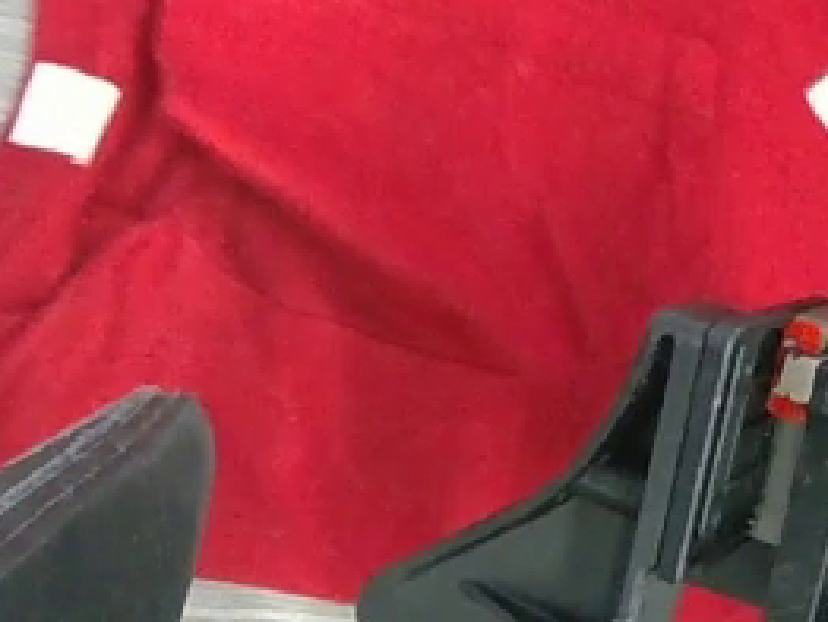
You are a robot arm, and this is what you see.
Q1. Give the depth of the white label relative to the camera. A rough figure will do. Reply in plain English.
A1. I'd estimate 35 cm.

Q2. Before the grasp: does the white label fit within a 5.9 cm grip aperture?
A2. Yes

